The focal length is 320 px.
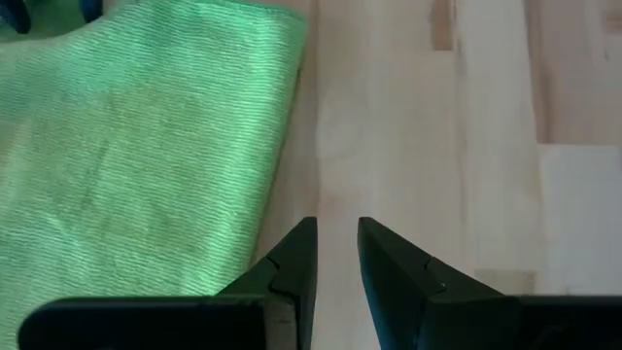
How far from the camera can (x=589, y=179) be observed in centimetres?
17.1

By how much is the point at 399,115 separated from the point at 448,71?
41 millimetres

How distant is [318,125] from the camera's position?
0.182 metres

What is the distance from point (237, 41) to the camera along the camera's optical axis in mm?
189

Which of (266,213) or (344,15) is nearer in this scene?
(266,213)

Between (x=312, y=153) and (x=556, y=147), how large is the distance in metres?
0.137

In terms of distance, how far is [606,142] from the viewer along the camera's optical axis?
0.174 m

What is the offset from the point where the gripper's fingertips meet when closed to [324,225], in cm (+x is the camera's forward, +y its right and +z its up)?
(6.1, -0.4, -0.6)

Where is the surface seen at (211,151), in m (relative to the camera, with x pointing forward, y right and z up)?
(0.182, -0.059, 0.015)

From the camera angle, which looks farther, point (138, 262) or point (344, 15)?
point (344, 15)

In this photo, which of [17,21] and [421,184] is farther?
[17,21]

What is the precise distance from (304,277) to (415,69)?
0.161m

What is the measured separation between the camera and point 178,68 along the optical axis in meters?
0.187

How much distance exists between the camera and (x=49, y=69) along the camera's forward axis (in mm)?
190

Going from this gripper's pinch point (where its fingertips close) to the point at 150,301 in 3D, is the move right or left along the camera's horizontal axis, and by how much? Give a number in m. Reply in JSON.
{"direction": "left", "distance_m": 0.028}

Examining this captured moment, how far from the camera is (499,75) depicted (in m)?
0.184

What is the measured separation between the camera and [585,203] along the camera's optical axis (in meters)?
0.168

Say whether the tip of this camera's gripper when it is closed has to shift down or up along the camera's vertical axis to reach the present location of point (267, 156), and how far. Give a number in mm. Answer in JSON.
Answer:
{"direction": "up", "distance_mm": 31}

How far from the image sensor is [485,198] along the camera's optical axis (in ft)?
0.559

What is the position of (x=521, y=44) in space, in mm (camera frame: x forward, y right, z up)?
(187, 125, 80)

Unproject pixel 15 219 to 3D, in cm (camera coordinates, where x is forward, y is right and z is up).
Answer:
(17.4, -16.7, -2.3)

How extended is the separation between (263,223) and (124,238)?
77mm

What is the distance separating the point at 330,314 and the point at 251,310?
139 mm

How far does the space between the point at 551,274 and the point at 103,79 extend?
0.273 m

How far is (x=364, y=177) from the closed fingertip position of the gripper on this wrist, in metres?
0.071
